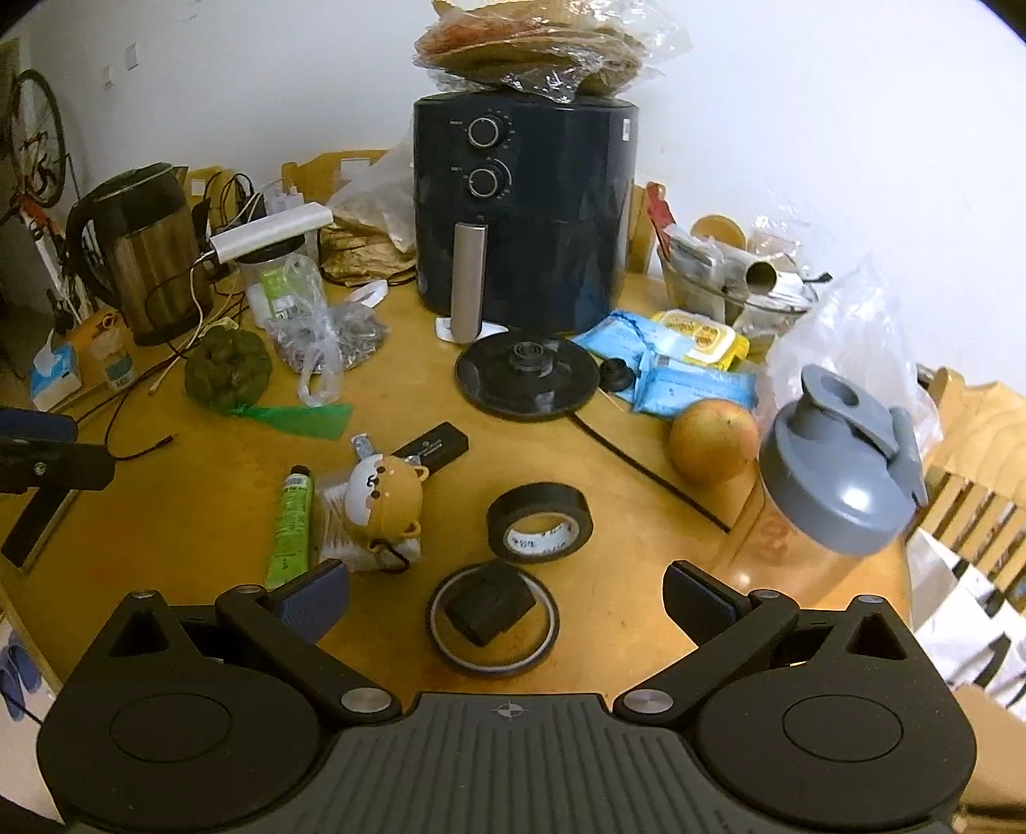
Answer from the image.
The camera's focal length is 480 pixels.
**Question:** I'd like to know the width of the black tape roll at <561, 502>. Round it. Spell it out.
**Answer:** Seven centimetres

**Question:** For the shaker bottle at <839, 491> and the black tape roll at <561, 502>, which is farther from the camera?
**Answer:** The black tape roll

